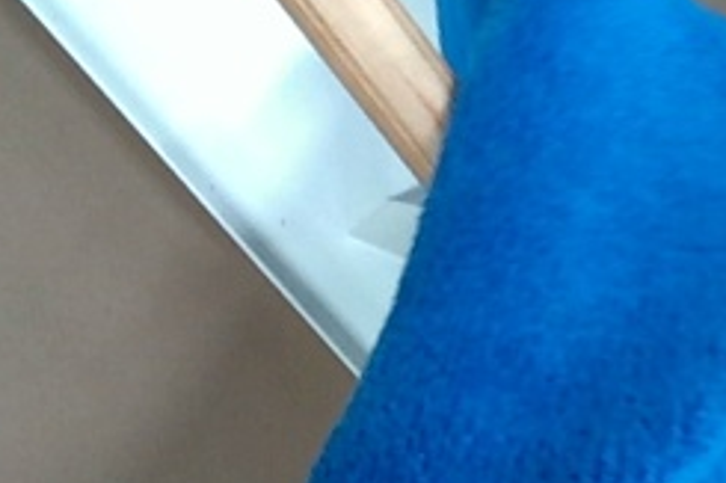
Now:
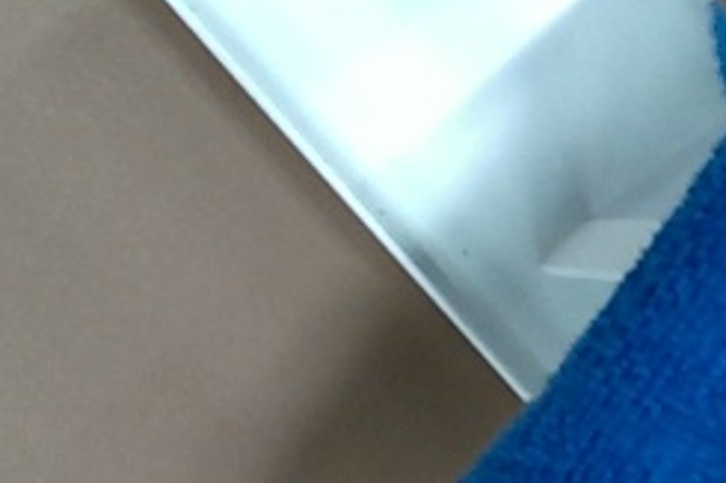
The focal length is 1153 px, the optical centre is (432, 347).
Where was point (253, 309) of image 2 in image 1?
[103, 263]
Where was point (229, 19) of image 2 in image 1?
[84, 27]
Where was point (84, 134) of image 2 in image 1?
out of view
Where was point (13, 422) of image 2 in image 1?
out of view
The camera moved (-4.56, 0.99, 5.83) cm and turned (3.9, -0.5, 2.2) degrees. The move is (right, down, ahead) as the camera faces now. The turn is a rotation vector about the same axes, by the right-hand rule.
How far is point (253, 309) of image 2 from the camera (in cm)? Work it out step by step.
Match in image 1: (103, 263)
Lens distortion: small
Without the rotation = (103, 263) rotated by (-3.9, 0.5, -2.2) degrees = (113, 354)
Disparity in x = 113 - 253 = -140 px
Pixels from centre = 113 - 432 = -319 px
Depth = (focal length * move right - pixels from centre * move ahead) / disparity = (1153 * (-4.56) - (-319) * 5.83) / (-140) = (-5257.68 - (-1859.77)) / (-140) = -3397.91 / (-140) = 24.3 cm
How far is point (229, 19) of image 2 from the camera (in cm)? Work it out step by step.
Match in image 1: (84, 27)
Lens distortion: small
Without the rotation = (84, 27) rotated by (-3.9, 0.5, -2.2) degrees = (90, 124)
Disparity in x = 90 - 229 = -139 px
Pixels from centre = 90 - 432 = -342 px
Depth = (focal length * move right - pixels from centre * move ahead) / disparity = (1153 * (-4.56) - (-342) * 5.83) / (-139) = (-5257.68 - (-1993.86)) / (-139) = -3263.82 / (-139) = 23.5 cm
